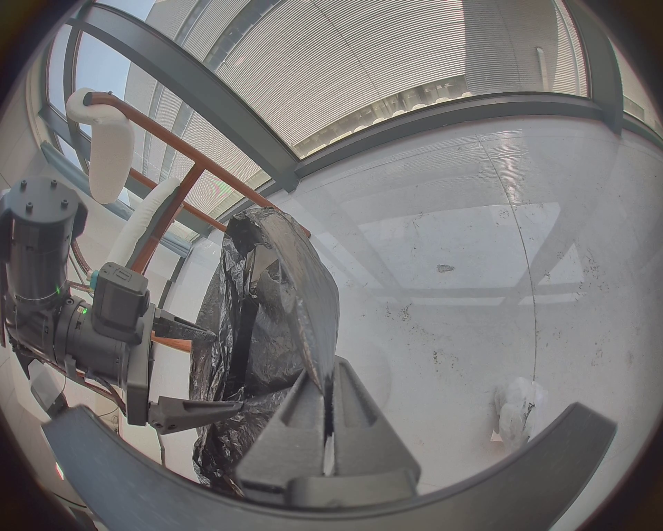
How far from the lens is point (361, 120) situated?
0.61 m

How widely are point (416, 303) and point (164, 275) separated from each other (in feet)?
9.82

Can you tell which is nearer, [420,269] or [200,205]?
[420,269]

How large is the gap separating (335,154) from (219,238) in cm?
117.9

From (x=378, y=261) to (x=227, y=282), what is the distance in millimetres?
321

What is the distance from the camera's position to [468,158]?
1.201 feet

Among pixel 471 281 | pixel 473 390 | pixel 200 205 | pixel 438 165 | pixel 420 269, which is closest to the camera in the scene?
pixel 473 390

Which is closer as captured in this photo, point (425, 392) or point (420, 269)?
point (425, 392)

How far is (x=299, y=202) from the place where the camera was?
76.0 centimetres

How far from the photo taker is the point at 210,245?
144.9 cm

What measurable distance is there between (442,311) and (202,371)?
36.0cm

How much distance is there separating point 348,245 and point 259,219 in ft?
1.28

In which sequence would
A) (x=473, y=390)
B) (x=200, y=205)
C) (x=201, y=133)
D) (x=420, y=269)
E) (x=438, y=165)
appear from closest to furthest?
(x=473, y=390)
(x=420, y=269)
(x=438, y=165)
(x=201, y=133)
(x=200, y=205)

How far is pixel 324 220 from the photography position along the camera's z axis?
597 millimetres

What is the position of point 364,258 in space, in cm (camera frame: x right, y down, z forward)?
(8.4, -2.0, 43.5)

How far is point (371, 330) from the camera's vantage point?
1.135 ft

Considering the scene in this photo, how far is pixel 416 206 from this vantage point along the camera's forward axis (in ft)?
1.34

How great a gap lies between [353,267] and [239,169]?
999 millimetres

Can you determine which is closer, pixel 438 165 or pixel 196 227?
pixel 438 165

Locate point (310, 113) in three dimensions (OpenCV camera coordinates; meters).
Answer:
(-0.085, -0.656, 0.623)

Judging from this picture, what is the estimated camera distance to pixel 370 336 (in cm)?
34.3

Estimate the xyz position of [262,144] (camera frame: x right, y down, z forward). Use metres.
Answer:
(-0.304, -0.549, 0.685)

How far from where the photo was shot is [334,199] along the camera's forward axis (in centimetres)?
61.9
